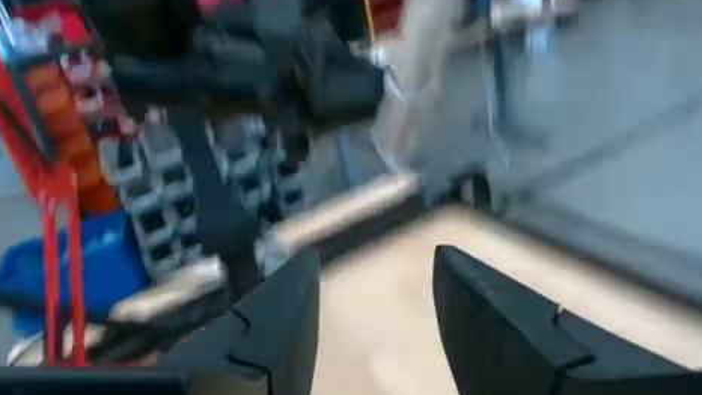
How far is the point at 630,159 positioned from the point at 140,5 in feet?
9.41

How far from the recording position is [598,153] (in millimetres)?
2798

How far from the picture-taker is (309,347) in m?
0.09

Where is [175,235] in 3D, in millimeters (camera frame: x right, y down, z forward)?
(-817, 178, 2230)

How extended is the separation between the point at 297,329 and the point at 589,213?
2.48m

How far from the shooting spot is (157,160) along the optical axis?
207.8 centimetres

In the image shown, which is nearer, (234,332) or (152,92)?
(234,332)

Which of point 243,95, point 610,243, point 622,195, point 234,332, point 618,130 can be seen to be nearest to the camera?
point 234,332

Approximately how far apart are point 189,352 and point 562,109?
3770mm

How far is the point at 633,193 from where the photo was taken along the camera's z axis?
2353 mm

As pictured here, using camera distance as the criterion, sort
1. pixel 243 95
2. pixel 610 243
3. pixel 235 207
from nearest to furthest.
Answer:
pixel 243 95 → pixel 235 207 → pixel 610 243

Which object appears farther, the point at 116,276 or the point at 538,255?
the point at 116,276

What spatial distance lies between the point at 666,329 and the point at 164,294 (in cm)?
67.0

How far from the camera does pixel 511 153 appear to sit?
3.04m

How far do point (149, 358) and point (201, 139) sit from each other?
302 mm

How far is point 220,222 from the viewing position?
638 mm

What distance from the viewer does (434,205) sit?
845 mm

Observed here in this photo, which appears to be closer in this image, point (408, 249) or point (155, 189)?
point (408, 249)

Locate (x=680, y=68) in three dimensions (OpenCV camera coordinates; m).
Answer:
(2.414, -0.949, 3.654)

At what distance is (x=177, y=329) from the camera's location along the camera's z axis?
0.66 meters

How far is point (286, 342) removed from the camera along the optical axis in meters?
0.07

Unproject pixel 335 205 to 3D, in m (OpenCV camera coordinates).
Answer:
(-0.031, 0.015, 0.925)

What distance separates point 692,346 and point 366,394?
32.8cm
